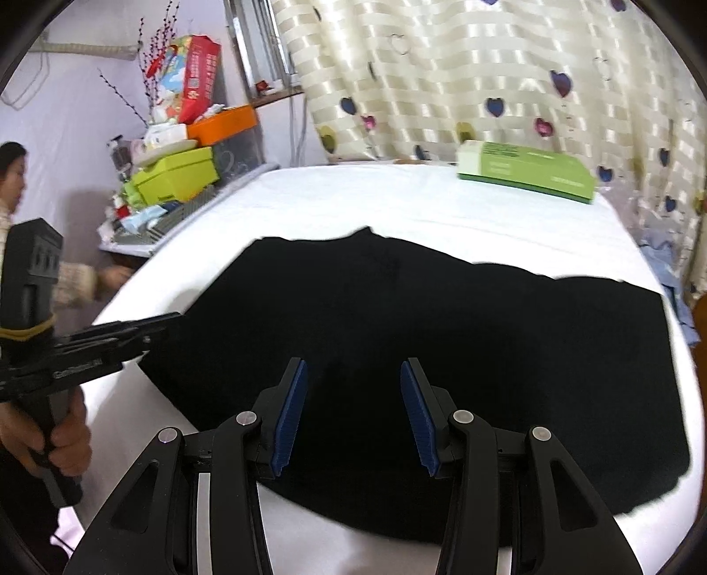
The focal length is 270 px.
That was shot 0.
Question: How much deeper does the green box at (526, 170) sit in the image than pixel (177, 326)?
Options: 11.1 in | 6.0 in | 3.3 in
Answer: 6.0 in

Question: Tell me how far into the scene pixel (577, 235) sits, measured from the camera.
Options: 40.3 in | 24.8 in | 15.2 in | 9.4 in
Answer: 9.4 in

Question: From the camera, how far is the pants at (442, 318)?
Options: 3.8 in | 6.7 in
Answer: 6.7 in

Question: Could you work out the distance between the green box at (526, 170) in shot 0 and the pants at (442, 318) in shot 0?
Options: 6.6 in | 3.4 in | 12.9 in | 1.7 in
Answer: 12.9 in

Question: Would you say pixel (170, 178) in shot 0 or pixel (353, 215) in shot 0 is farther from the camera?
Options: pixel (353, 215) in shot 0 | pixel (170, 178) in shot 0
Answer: pixel (170, 178) in shot 0

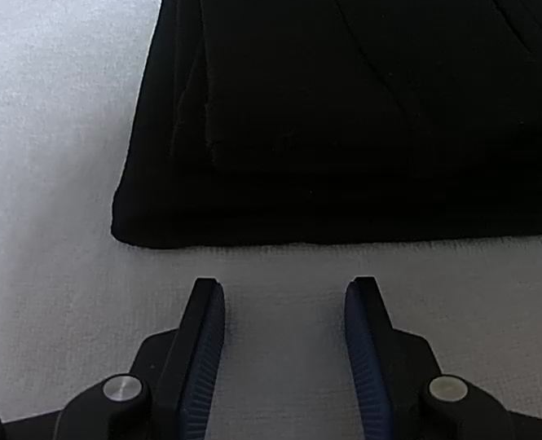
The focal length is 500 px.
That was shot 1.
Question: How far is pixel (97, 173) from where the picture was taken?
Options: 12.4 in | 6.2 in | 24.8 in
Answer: 6.2 in

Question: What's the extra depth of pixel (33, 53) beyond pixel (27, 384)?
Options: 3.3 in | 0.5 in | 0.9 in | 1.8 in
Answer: 3.3 in

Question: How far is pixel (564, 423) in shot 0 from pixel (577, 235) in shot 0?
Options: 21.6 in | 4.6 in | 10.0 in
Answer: 10.0 in

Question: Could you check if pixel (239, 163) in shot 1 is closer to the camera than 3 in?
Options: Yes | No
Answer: No

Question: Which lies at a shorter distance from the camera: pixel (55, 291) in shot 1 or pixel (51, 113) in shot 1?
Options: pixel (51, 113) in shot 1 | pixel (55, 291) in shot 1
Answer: pixel (55, 291) in shot 1

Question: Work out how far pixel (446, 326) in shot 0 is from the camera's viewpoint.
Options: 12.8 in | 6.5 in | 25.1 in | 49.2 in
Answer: 6.5 in

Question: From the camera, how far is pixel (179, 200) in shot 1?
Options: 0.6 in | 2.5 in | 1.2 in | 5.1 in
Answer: 5.1 in

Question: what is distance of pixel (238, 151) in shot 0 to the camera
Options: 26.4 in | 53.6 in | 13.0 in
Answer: 26.4 in

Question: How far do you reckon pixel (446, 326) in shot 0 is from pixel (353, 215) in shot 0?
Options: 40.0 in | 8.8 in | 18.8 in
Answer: 8.8 in

